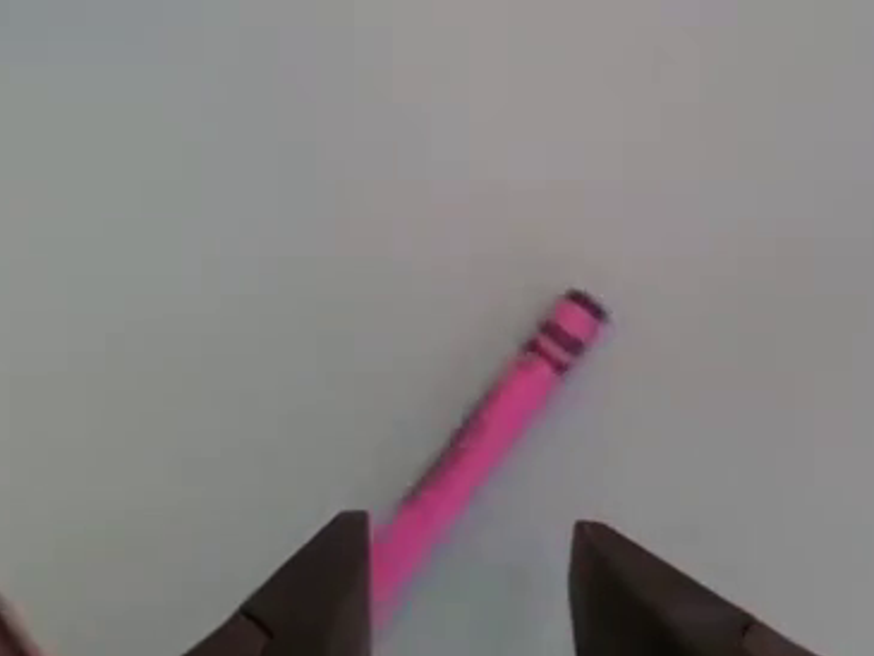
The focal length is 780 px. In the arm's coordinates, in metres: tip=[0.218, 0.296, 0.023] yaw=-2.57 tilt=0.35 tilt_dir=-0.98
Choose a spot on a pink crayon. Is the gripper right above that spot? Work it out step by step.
Pink crayon: pixel (480, 432)
Where the gripper would land: (467, 528)
Gap right in the picture ≈ 0.001 m
Gap up in the picture ≈ 0.017 m
Picture right, in the arm's axes = (cos(yaw), sin(yaw)) = (cos(-2.57), sin(-2.57)) = (-0.841, -0.541)
Picture up, in the arm's axes = (-sin(yaw), cos(yaw)) = (0.541, -0.841)
Move = gap right × picture right + gap up × picture up = 0.001 × (-0.841, -0.541) + 0.017 × (0.541, -0.841) = (0.008, -0.015) m
Goal = tip + move = (0.218, 0.296) + (0.008, -0.015) = (0.226, 0.281) m
Distance to move = √(0.008² + (-0.015)²) = 0.017 m
Lined up (within 0.02 m)? 0.017 < 0.02, so yes
